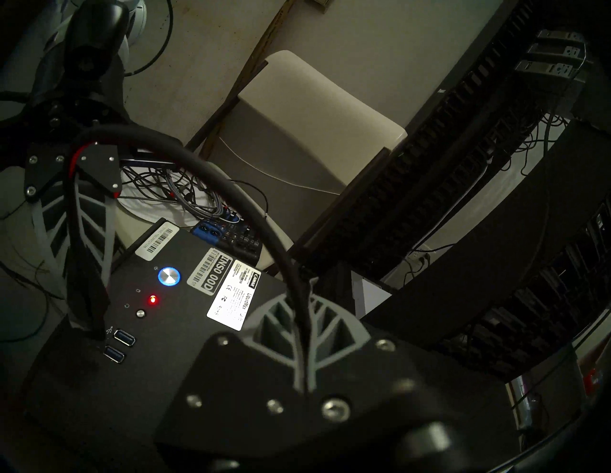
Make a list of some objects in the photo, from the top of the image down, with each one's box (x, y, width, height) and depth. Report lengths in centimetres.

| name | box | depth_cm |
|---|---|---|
| white chair | [210, 51, 197, 190] | 68.2 |
| black power strip | [191, 212, 71, 54] | 49.8 |

